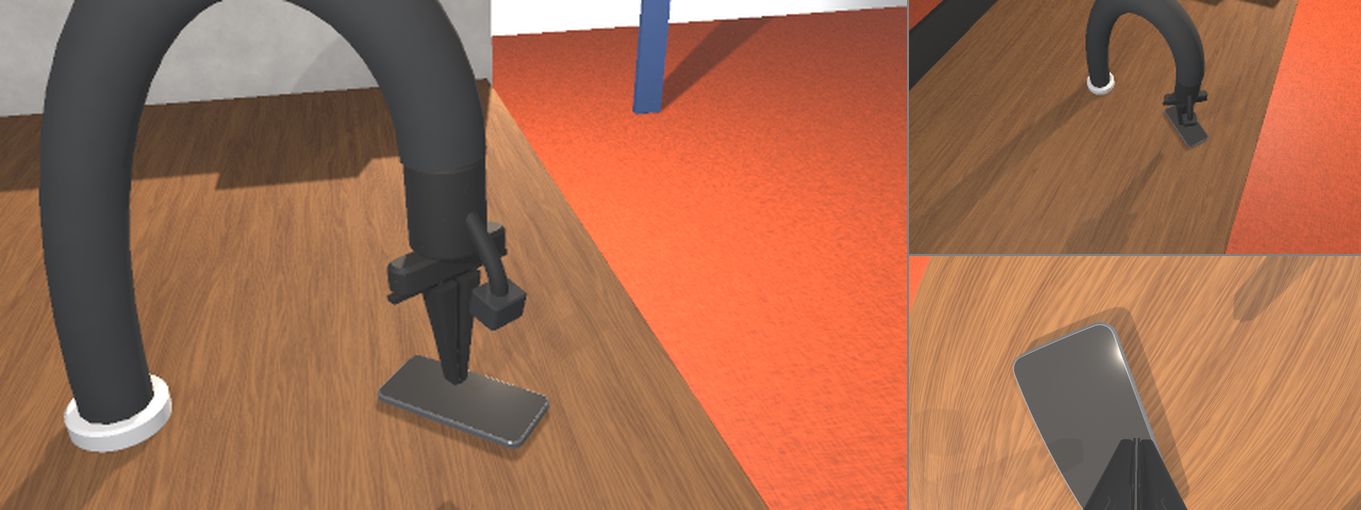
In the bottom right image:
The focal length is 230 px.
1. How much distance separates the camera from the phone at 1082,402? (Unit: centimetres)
13.7cm.
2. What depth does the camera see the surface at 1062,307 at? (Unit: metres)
0.133m.
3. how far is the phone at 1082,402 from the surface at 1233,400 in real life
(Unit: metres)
0.099m.
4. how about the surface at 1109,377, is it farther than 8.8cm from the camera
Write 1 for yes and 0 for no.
1
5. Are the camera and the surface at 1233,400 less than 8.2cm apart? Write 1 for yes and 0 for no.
0
